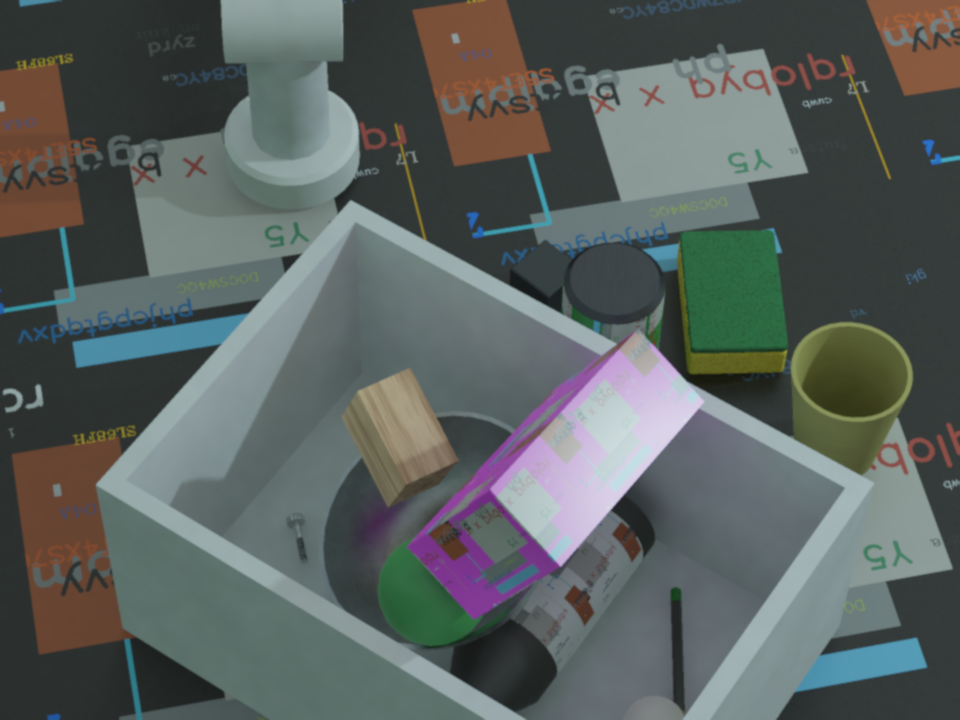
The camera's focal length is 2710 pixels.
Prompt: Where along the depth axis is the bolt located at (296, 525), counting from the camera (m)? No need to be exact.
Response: Its depth is about 1.8 m.

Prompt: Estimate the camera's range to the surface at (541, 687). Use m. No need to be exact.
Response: Somewhere near 1.7 m.

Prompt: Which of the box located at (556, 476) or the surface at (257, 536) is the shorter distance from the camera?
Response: The box located at (556, 476) is the nearer one.

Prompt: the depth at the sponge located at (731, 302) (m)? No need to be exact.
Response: Around 1.9 m.

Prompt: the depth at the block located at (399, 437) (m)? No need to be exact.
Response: 1.6 m or so.

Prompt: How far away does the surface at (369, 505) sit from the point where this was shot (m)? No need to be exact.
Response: The camera is 1.7 m from the surface at (369, 505).

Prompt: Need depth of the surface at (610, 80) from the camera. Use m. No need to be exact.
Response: Roughly 2.0 m from the viewpoint.

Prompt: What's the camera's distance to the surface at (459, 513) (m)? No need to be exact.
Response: I'd estimate 1.5 m.

